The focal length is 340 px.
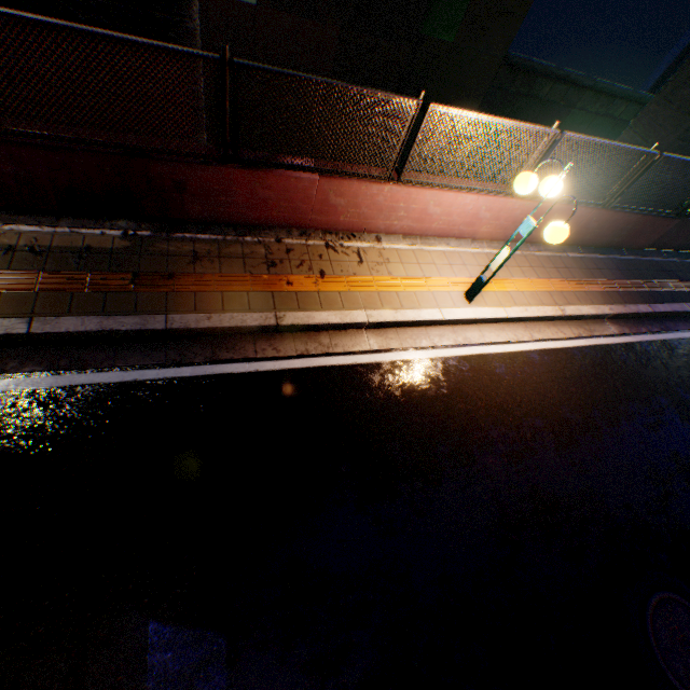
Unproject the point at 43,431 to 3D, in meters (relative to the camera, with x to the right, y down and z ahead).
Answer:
(-3.11, 0.89, 3.56)

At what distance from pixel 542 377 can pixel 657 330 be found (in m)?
4.02

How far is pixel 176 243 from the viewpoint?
16.7 ft

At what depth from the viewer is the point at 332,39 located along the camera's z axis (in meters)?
12.8

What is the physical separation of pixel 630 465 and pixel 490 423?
2420mm

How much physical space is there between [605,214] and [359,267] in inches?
229

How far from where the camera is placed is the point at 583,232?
7.84 m

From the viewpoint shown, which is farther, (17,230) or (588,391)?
(588,391)

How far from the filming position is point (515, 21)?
15.5m

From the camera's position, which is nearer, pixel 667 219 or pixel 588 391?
pixel 588 391

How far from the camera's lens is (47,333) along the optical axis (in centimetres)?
391

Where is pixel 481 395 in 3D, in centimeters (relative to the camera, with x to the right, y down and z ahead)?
(211, 78, 534)

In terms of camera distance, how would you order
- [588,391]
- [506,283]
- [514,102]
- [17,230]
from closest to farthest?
[17,230] < [588,391] < [506,283] < [514,102]

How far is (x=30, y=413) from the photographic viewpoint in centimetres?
361

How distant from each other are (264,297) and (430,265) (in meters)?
3.19

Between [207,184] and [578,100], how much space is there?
2384cm

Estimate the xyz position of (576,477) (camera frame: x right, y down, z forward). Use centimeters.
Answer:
(334, 191, 498)

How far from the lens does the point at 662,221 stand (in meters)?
8.18

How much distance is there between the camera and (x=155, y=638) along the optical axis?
296 centimetres

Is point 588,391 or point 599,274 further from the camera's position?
point 599,274

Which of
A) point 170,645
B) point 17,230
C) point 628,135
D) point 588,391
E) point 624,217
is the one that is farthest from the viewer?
point 628,135

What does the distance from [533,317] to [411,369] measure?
9.57 ft

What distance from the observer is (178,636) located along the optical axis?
9.84 ft
